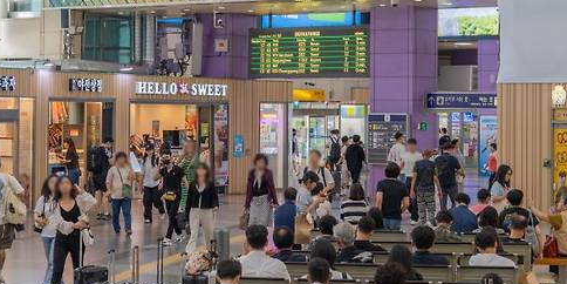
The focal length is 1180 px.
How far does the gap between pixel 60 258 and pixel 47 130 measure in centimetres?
1211

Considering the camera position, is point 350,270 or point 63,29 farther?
point 63,29

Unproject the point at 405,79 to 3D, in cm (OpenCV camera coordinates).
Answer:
(283, -145, 2726)

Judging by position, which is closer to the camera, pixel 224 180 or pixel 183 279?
pixel 183 279

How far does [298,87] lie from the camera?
35422 mm

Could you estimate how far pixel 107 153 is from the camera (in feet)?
78.5

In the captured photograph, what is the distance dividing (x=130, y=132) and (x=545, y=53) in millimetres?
16859

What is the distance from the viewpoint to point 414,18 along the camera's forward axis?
27087mm

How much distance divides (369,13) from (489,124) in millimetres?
14087

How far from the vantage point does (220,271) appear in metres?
8.76

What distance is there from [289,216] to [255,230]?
4088 mm

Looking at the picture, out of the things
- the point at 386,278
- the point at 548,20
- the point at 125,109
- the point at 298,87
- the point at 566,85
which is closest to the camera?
the point at 386,278

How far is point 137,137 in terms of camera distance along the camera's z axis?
2855 centimetres

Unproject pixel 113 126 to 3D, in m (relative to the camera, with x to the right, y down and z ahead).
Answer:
(-3.88, -0.36, 26.92)

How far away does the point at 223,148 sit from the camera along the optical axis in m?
30.1

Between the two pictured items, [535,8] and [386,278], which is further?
[535,8]

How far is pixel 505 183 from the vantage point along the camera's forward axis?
15989 mm

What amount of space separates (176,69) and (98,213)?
25.7 ft

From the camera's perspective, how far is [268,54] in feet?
98.3

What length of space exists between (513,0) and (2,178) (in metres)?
6.57

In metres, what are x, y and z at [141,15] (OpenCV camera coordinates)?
(-3.76, -3.33, 31.26)

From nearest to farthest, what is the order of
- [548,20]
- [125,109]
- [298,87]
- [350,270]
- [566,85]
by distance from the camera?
[350,270]
[548,20]
[566,85]
[125,109]
[298,87]

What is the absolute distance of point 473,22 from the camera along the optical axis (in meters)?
40.3
